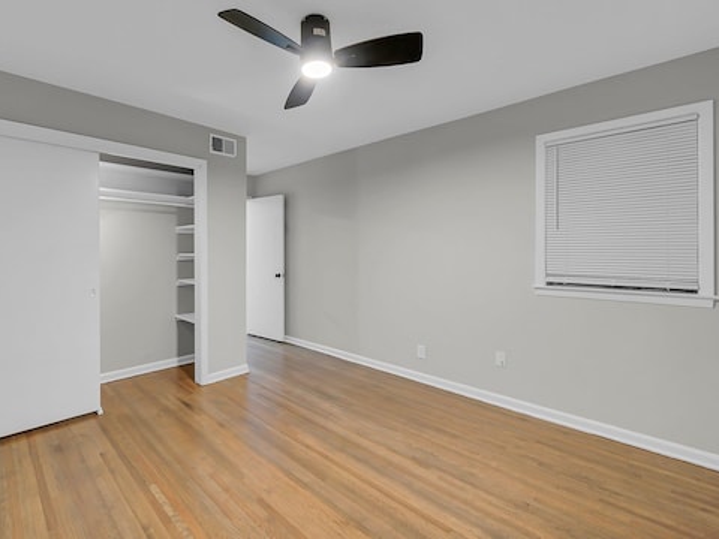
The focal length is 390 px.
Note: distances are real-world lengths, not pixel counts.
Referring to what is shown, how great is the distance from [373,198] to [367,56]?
236 cm

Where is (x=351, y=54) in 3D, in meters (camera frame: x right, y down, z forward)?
(-0.05, -1.16, 2.10)

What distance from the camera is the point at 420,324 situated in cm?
405

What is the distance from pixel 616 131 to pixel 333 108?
84.1 inches

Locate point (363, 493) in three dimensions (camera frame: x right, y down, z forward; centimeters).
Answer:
(1, 123, 215)

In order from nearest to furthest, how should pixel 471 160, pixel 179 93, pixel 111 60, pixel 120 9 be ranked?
pixel 120 9, pixel 111 60, pixel 179 93, pixel 471 160

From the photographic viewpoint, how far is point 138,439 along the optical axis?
103 inches

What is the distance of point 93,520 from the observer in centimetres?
180

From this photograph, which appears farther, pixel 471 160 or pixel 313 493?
pixel 471 160

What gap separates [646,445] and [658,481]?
1.42 ft

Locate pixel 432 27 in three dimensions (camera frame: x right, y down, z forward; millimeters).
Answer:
(397, -1365, 2236)

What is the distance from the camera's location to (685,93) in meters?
2.70

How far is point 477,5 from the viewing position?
6.75ft

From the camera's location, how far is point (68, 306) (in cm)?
281

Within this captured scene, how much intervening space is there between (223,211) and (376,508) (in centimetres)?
294

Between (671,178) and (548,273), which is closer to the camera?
(671,178)

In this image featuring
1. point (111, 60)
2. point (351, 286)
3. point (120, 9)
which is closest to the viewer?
point (120, 9)

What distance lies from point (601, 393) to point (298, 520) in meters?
2.35

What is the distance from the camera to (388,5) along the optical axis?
6.58 feet

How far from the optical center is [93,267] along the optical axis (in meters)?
2.93

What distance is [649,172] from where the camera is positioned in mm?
2835

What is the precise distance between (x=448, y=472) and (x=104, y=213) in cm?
378

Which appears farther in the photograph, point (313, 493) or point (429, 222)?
point (429, 222)
